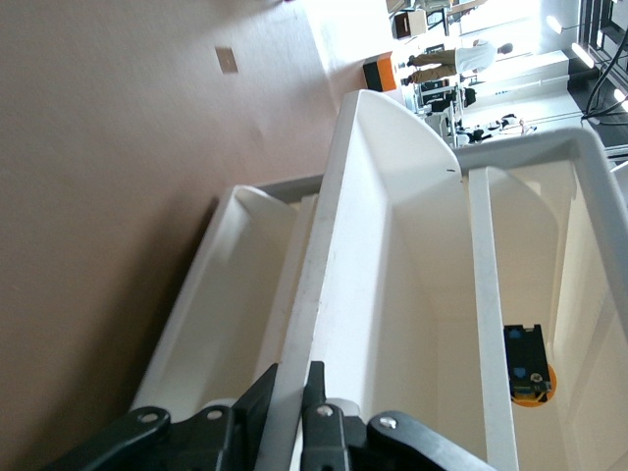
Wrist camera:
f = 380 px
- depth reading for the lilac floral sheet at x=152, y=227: can't see any lilac floral sheet
- depth to the spot at pixel x=220, y=93: 14 in
- the spot at pixel x=381, y=107 distance to camera: 9 in
- range to the drawer at x=392, y=293: 11 in
